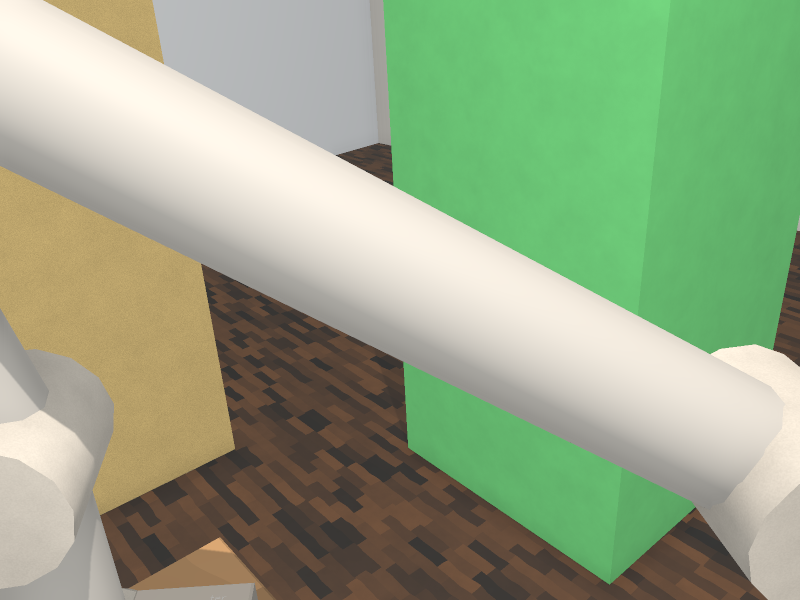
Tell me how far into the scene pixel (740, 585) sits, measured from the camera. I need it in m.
1.36 m
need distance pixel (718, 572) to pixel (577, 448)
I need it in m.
0.38 m
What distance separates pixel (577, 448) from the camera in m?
1.32 m
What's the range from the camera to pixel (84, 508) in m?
0.32 m
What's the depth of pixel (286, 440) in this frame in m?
1.83 m
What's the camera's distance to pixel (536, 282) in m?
0.26 m
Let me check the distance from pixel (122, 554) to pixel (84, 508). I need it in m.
1.34 m
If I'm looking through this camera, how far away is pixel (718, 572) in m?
1.39 m
